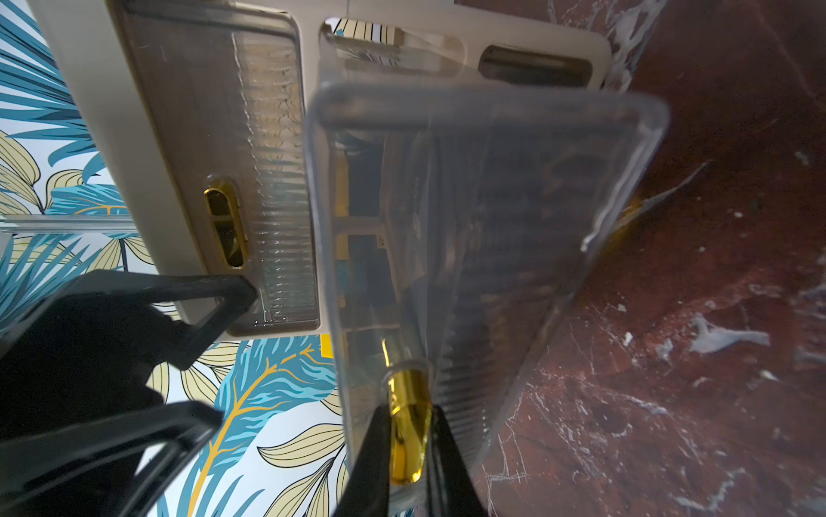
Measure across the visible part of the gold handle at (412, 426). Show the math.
Actual size ~ 1.1 cm
Endpoints: (391, 427), (429, 426)
Apparent size = sqrt((429 - 391)**2 + (427 - 426)**2) = 38 px
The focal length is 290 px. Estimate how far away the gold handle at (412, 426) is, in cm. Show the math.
Depth = focal length * actual size / apparent size = 290 * 1.1 / 38 = 8.4 cm
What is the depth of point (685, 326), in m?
0.13
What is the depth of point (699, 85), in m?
0.12
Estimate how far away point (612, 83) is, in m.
0.16
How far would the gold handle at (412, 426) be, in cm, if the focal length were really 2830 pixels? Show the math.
Depth = focal length * actual size / apparent size = 2830 * 1.1 / 38 = 81.9 cm
